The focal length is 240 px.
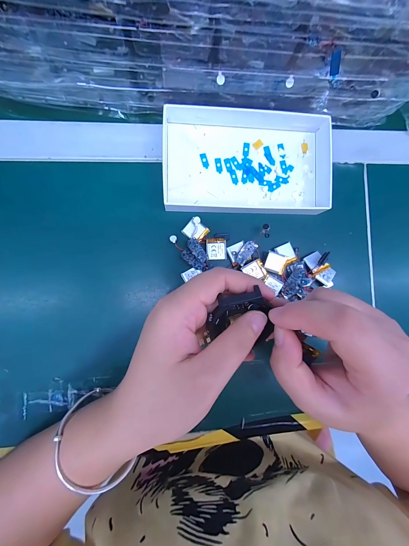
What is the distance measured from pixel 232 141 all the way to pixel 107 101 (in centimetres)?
13.5

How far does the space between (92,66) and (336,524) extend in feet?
1.424

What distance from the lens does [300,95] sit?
24.1 cm

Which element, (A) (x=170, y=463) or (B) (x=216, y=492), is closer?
(B) (x=216, y=492)

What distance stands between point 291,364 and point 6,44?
1.054 ft

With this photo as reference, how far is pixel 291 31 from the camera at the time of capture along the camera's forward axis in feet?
0.602

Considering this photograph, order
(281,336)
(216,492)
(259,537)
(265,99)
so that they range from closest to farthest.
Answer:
1. (281,336)
2. (259,537)
3. (216,492)
4. (265,99)

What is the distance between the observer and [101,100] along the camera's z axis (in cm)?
24.2

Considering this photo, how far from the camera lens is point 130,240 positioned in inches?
19.65

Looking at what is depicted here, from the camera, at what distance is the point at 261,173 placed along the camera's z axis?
0.267 m

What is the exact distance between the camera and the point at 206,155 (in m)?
0.260

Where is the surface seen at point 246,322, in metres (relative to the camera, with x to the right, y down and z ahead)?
(0.026, 0.031, 0.147)

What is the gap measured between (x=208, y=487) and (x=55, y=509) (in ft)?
0.420

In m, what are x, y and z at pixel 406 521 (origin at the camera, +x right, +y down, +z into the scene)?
(0.164, 0.202, 0.193)

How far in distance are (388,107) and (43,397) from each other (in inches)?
18.70

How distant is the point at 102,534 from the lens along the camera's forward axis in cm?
19.1

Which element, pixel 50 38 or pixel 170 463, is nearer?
pixel 50 38

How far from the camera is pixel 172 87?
239 millimetres

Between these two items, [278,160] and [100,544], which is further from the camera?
[278,160]

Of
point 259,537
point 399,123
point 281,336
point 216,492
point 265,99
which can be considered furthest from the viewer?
point 399,123

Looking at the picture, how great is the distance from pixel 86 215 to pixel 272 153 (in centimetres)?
35.3

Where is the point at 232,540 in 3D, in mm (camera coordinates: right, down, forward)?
(21, 201, 178)

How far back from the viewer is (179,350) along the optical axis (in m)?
0.135
